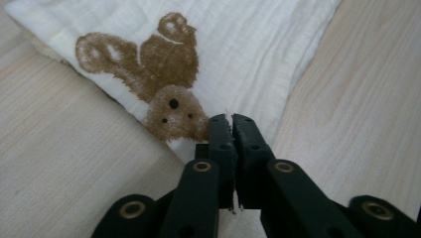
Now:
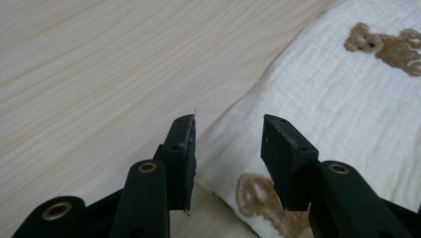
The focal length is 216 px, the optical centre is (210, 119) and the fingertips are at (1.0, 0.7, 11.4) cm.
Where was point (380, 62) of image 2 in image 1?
out of view
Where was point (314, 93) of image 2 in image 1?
out of view
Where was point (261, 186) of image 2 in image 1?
[116, 47]
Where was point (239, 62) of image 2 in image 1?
out of view
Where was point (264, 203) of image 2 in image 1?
[118, 63]
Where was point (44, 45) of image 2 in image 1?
out of view
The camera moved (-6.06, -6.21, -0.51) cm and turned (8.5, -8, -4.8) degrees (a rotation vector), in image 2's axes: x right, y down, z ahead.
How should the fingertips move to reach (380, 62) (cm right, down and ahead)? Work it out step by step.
Same point in image 1: out of view, so can't triangulate
Depth ≈ 19.1 cm
Right of the camera ≈ 15.2 cm
Down from the camera ≈ -5.0 cm
Offset = (right, down, depth) - fingertips = (15.2, -5.0, 19.1) - (1.0, 0.7, 11.4) = (14.2, -5.7, 7.7) cm
Would closing now pinch that exact spot? no
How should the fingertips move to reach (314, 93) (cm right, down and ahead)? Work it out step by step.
Same point in image 1: out of view, so can't triangulate
Depth ≈ 17.3 cm
Right of the camera = (x - centre x) * depth / focal length = (314 - 210) * 17.3 / 216 = 8.3 cm
Down from the camera = (y - centre y) * depth / focal length = (93 - 119) * 17.3 / 216 = -2.1 cm
Offset = (right, down, depth) - fingertips = (8.3, -2.1, 17.3) - (1.0, 0.7, 11.4) = (7.3, -2.8, 5.9) cm
Would closing now pinch that exact spot? no
